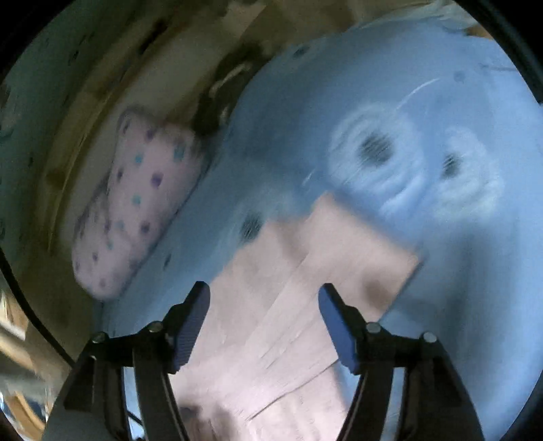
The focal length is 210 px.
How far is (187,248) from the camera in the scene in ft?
1.687

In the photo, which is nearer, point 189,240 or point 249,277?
point 249,277

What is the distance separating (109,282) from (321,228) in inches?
37.04

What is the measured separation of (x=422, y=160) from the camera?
0.546 ft

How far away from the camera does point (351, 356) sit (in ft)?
0.208

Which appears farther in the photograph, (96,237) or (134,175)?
(96,237)

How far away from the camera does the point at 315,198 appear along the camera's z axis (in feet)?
0.911

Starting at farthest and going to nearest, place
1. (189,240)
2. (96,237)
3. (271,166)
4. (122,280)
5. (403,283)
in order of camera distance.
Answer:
1. (122,280)
2. (96,237)
3. (189,240)
4. (271,166)
5. (403,283)

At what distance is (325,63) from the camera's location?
28.1cm

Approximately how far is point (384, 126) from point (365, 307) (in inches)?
7.61

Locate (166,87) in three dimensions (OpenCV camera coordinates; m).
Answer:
(-0.541, -0.813, 0.885)

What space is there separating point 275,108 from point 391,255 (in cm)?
37.3

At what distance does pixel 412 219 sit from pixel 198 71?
126.1 cm

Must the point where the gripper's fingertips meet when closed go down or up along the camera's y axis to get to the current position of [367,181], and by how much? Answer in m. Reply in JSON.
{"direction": "up", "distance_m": 0.091}

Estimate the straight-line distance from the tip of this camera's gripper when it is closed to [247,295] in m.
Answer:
0.160

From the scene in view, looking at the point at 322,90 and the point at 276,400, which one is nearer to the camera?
the point at 276,400

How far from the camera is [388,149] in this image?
18.4cm

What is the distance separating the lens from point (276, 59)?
44.6cm

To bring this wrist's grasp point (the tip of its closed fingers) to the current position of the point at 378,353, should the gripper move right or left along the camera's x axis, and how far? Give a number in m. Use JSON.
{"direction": "right", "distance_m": 0.039}

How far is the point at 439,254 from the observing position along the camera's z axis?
142 mm

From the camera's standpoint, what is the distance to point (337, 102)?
23.3 centimetres

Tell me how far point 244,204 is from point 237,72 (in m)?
0.764

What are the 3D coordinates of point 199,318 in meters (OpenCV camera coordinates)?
(-0.032, 0.044, 0.095)

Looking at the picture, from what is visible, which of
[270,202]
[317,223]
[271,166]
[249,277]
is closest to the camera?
[317,223]

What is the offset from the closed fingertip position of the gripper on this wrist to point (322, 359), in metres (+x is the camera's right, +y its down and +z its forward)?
(0.057, 0.088, 0.042)

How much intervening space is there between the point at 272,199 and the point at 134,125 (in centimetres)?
59.8

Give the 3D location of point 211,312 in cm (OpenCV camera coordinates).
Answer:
(-8.1, 13.0, 31.1)
